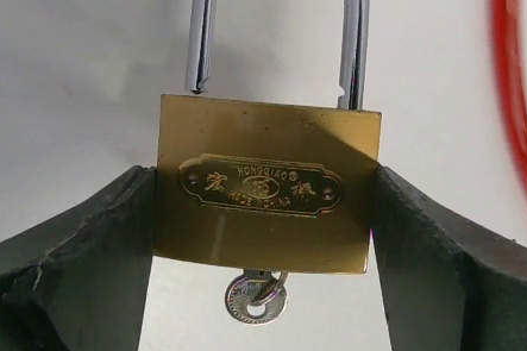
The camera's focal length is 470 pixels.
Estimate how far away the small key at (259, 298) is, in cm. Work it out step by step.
Physical size ≈ 2.0 cm
Endpoints: (225, 298), (287, 298)
Size in the image = 287 - 225 = 62 px
Depth = focal length · physical size / size in the image = 470 · 2.0 / 62 = 15.2 cm
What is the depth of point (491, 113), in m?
0.25
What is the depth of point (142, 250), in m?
0.12
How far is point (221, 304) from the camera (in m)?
0.20
